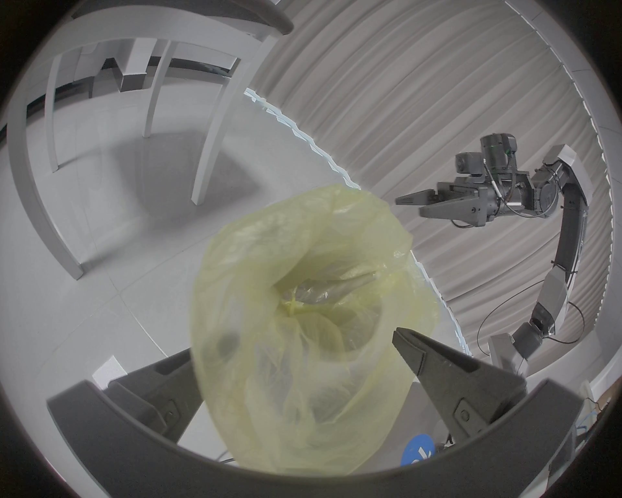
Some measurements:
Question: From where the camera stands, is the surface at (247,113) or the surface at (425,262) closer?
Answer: surface at (247,113)

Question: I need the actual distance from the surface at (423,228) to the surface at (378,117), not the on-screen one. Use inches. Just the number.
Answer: 37.2

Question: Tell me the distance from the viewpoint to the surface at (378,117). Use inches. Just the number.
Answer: 39.4

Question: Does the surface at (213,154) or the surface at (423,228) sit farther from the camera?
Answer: surface at (423,228)

